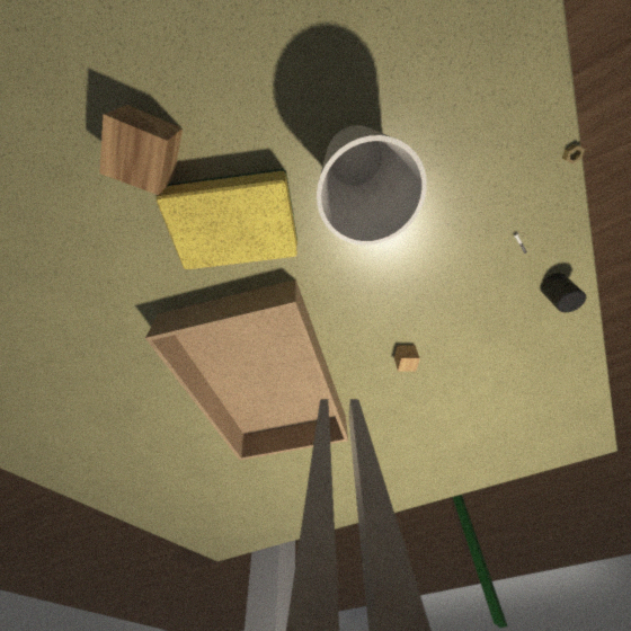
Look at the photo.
- Distance of the cup seen at (370, 186) relative to the tray seen at (252, 369)? Report lengths in m. Roughly is fine.
- Roughly 0.27 meters.
- Distance of the sponge seen at (230, 219) relative to the bolt seen at (522, 246)? Report lengths in m. Roughly is fine.
- Roughly 0.29 meters.
- Distance of the cylinder seen at (562, 293) relative to the point at (629, 196)? Report lengths in m. Roughly is fine.
- Roughly 1.12 meters.
- Distance of the nut seen at (570, 151) relative to the block seen at (139, 149)? Report lengths in m. Roughly is fine.
- Roughly 0.35 meters.
- Distance of the cube seen at (406, 358) relative to the point at (593, 234)? Report lengths in m. Roughly is fine.
- Roughly 1.18 meters.
- Distance of the point at (452, 382) relative to the point at (186, 175)? Report lengths in m. Roughly is fine.
- Roughly 0.41 meters.
- What's the additional depth of the bolt seen at (522, 246) compared with the nut seen at (570, 151)? Report lengths in m. Roughly is fine.
- Roughly 0.06 meters.
